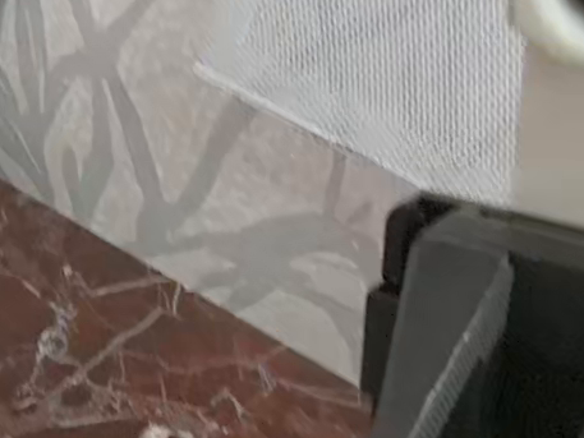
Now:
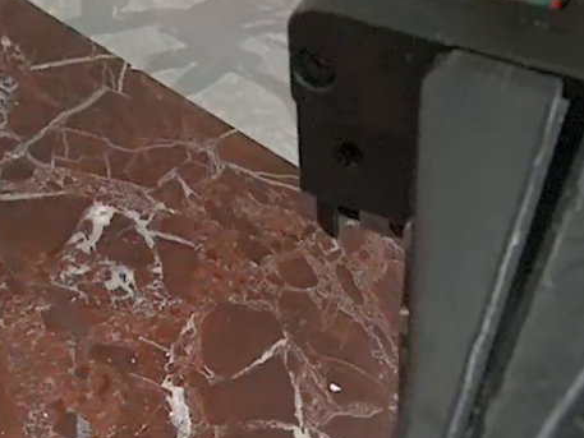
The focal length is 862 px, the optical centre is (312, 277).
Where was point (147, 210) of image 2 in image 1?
[201, 430]
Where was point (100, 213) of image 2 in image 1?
[155, 436]
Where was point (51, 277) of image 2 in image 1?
out of view
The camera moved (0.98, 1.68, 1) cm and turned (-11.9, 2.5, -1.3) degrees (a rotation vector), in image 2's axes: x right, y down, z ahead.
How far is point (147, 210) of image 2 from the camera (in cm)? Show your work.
Match in image 1: (201, 430)
Lens distortion: small, but non-square pixels can throw off triangulation
Depth ≈ 62.7 cm
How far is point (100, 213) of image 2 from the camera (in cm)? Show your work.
Match in image 1: (155, 436)
Lens distortion: small, but non-square pixels can throw off triangulation
Depth ≈ 60.4 cm
